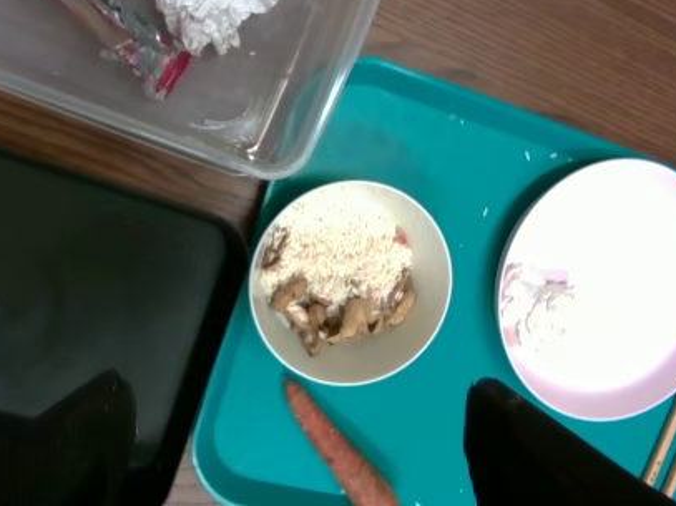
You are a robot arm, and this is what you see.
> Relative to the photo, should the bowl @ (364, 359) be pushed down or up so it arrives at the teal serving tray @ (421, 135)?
up
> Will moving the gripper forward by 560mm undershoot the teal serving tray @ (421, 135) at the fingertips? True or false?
false
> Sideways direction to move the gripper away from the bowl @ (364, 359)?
left
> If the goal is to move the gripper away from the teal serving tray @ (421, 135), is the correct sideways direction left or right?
left
